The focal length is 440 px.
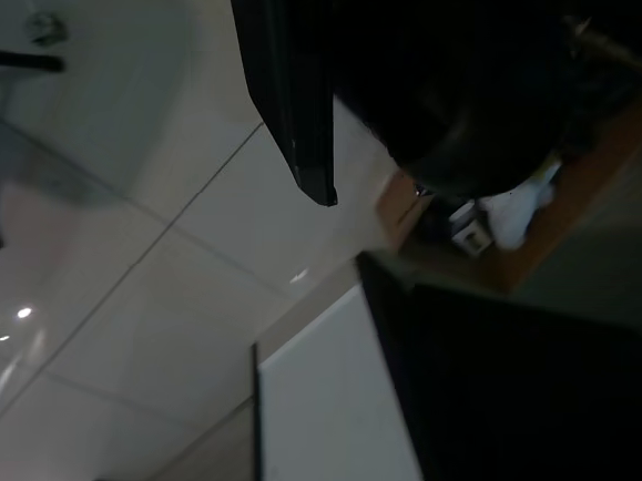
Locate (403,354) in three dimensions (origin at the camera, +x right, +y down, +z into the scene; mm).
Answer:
(138, 190, 729)

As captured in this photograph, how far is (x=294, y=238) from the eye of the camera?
89.4cm

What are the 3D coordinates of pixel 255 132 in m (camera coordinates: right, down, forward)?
(-0.110, -0.184, 0.761)

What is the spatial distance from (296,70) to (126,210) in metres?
0.806

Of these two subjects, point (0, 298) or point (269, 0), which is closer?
point (269, 0)

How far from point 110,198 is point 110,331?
1.063 ft

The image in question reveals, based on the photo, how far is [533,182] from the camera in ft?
2.378

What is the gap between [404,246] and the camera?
788 millimetres

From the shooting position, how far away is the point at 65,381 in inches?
40.05

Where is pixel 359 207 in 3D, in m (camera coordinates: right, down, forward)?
(0.078, -0.064, 0.872)

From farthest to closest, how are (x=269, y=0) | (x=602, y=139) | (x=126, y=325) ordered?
(x=126, y=325) > (x=602, y=139) > (x=269, y=0)

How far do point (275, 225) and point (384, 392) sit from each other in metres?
0.376

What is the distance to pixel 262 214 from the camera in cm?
85.4

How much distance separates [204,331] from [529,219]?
71.0cm

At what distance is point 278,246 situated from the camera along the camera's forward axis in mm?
900

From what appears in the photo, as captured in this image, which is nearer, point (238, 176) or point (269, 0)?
point (269, 0)

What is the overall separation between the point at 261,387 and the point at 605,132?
32.20 inches

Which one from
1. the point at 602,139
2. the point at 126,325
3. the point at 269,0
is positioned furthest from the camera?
the point at 126,325

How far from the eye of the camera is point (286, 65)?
0.287ft

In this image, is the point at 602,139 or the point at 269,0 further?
the point at 602,139

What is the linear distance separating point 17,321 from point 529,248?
1027 millimetres

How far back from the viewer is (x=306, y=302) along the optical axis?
3.186 feet

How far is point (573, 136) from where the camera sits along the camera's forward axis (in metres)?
0.726
